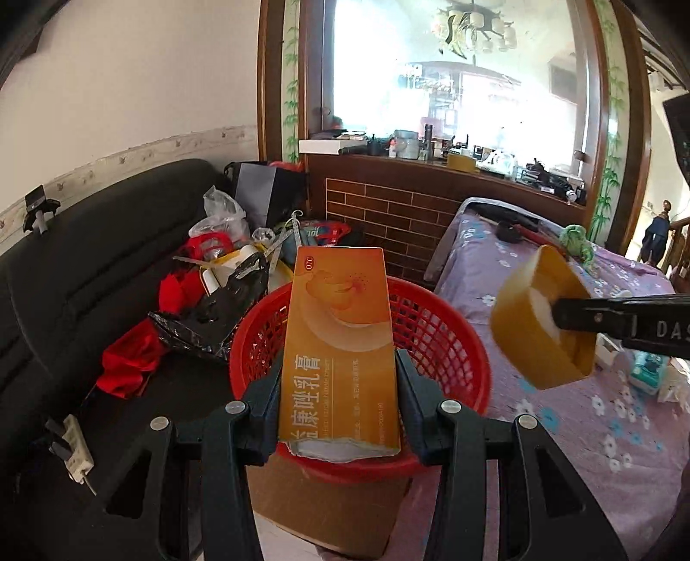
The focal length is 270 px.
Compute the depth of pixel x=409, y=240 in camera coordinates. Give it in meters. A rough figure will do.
About 1.02 m
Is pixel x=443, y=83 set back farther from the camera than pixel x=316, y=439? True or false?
True
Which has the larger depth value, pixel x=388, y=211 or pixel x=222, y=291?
Pixel x=388, y=211
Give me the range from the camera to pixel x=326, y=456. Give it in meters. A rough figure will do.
About 0.09 m
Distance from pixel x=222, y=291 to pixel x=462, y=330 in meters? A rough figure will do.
About 0.57 m
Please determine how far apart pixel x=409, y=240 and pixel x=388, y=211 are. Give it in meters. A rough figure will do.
About 0.14 m
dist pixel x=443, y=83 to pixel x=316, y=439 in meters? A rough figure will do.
About 1.22 m
